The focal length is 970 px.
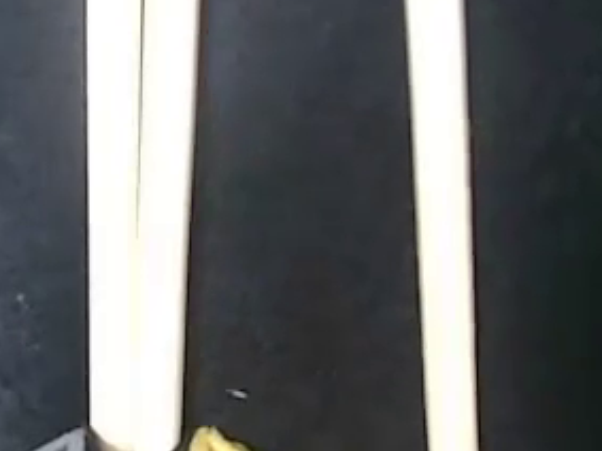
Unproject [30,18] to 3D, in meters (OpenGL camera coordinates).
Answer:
(-0.030, 0.023, -0.107)

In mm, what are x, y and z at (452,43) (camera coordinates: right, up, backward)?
(16, 20, -111)

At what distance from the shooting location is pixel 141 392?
0.122 meters

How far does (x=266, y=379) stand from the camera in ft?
0.400

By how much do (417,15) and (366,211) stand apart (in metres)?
0.022

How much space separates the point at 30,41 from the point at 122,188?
20 mm

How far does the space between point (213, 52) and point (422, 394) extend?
0.161 feet

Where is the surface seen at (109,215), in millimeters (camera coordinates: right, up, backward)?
(-23, 1, -115)

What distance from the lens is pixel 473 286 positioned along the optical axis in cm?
11.9

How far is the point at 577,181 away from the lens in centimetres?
11.6

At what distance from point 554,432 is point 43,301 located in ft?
0.215

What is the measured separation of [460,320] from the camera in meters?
0.120

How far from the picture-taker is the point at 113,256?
116 millimetres

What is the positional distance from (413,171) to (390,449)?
1.43 inches

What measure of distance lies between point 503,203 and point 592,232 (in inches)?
0.43

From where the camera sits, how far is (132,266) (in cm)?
11.6

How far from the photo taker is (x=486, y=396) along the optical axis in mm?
123

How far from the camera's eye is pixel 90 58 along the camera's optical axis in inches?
4.32
